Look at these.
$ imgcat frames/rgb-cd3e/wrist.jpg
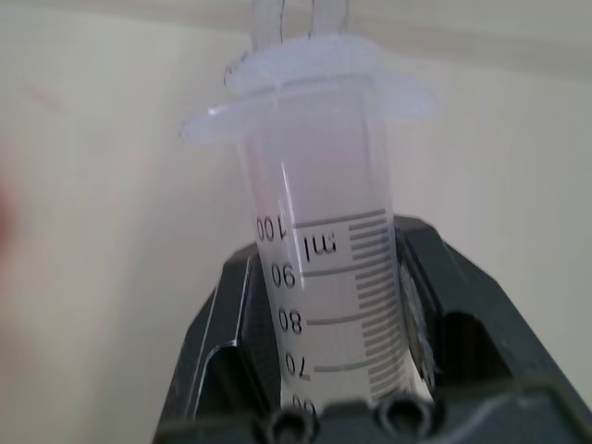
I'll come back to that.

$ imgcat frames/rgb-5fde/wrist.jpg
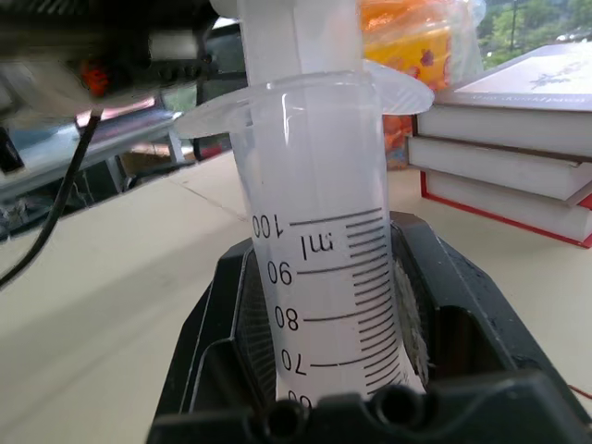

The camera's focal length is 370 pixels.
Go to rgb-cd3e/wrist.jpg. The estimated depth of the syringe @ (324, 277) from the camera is 0.072 m.
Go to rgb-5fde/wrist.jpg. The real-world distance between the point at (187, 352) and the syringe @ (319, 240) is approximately 0.033 m.
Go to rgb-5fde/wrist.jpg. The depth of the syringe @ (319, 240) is 0.075 m.
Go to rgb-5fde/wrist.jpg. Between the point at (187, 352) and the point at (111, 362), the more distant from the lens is the point at (111, 362).
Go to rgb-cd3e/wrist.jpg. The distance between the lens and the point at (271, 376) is 0.070 m.
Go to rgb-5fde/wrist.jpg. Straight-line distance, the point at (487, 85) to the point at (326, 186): 0.358 m.
